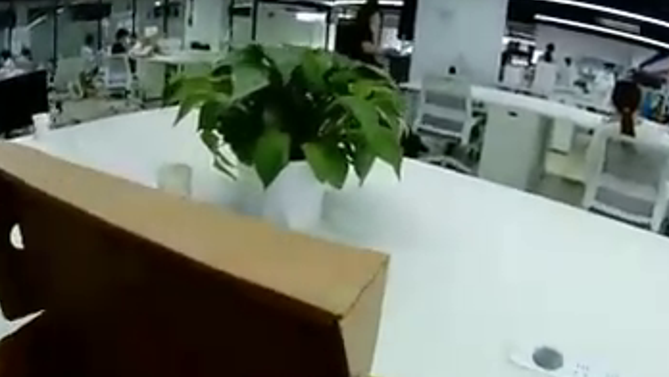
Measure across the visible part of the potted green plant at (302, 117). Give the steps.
Physical size ≈ 29.3 cm
Opposite edges: (217, 168), (381, 71)
Size in pixels = √((381 - 217)² + (168 - 71)²) = 191 px
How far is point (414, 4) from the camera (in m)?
5.261
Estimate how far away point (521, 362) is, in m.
0.400
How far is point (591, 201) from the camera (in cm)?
205.0
